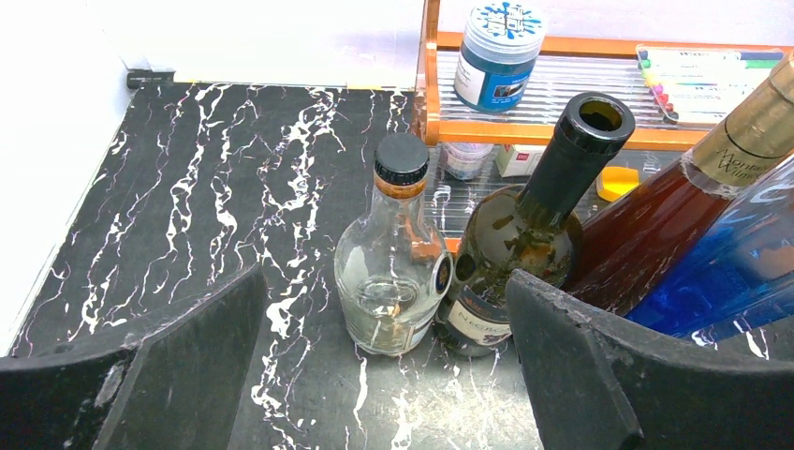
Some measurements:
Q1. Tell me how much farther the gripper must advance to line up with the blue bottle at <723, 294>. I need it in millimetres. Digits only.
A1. 48

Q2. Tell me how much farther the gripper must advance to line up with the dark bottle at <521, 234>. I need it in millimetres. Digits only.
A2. 67

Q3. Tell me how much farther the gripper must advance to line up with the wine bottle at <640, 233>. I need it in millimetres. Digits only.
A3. 70

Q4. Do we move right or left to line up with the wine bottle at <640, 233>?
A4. right

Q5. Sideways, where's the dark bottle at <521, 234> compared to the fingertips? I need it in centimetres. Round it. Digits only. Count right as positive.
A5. 8

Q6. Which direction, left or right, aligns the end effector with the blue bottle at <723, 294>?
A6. right

